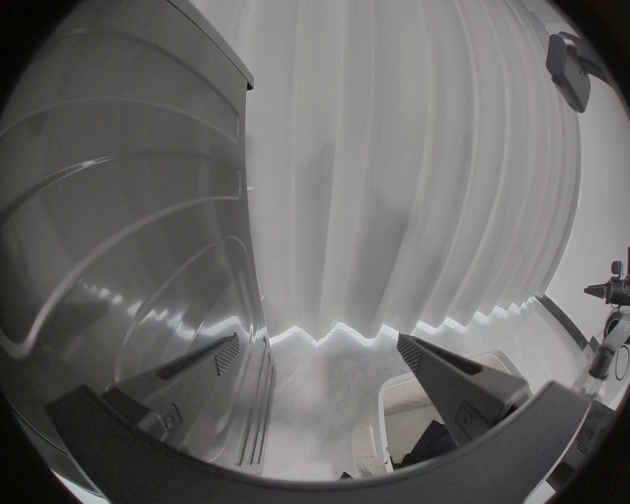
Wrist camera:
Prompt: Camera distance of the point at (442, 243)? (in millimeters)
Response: I'd say 489 millimeters.

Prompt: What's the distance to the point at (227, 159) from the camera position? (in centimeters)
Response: Roughly 18.8 centimeters from the viewpoint.

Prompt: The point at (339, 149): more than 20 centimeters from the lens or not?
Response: yep

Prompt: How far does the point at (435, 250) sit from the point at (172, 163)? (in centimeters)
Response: Straight line: 66.9 centimeters.

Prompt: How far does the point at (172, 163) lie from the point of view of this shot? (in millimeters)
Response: Maybe 100 millimeters.

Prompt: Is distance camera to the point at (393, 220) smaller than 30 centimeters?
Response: nope

